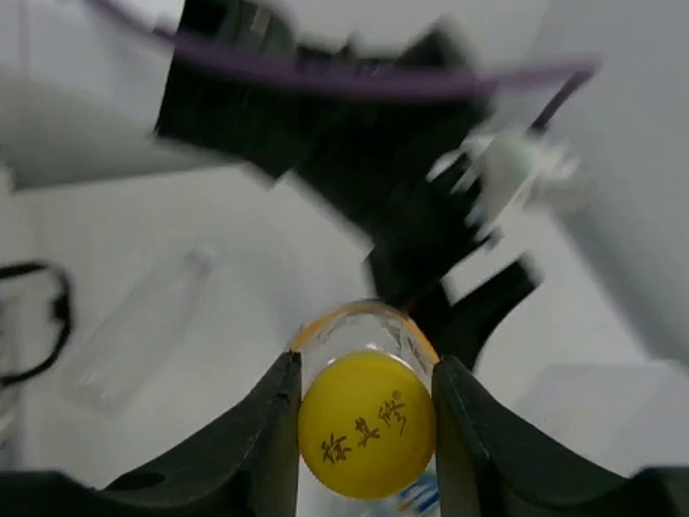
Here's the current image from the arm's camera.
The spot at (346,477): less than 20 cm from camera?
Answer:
yep
